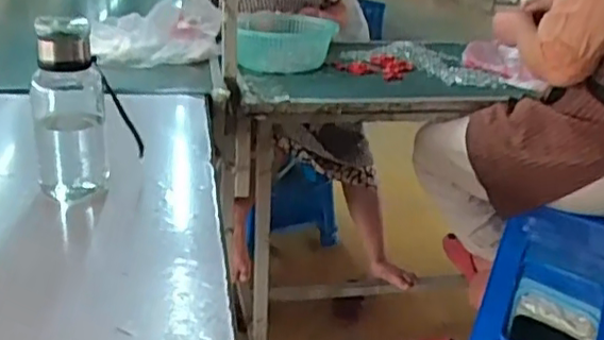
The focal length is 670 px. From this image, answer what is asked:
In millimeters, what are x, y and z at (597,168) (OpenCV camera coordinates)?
(541, -3, 1234)

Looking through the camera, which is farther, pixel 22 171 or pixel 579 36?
pixel 579 36

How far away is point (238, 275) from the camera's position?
2008 millimetres

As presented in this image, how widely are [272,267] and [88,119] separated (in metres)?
1.58

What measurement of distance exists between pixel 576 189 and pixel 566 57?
0.25 meters

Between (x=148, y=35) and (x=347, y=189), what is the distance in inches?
30.85

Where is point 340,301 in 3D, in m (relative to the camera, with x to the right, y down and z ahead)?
(0.114, 0.387, 1.974)

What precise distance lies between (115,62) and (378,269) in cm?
99.7

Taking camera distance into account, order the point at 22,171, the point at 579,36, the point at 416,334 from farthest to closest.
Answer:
the point at 416,334 > the point at 579,36 > the point at 22,171

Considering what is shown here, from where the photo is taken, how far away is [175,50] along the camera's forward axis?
1677 millimetres

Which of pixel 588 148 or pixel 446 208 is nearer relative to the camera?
pixel 588 148

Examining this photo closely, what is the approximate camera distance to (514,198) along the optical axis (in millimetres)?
1376

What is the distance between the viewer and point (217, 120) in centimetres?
141.3

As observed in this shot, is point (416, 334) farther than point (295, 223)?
No

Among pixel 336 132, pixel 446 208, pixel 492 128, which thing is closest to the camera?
pixel 492 128

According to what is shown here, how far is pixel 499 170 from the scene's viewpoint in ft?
4.42

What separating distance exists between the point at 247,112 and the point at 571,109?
649mm

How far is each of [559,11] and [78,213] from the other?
0.89 m

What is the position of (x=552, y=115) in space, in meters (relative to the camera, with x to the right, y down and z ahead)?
(0.480, -0.105, 1.288)

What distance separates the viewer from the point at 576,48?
1.22 meters

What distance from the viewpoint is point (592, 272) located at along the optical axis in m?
1.30

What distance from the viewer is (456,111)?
1.51 m

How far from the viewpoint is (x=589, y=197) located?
127.0cm
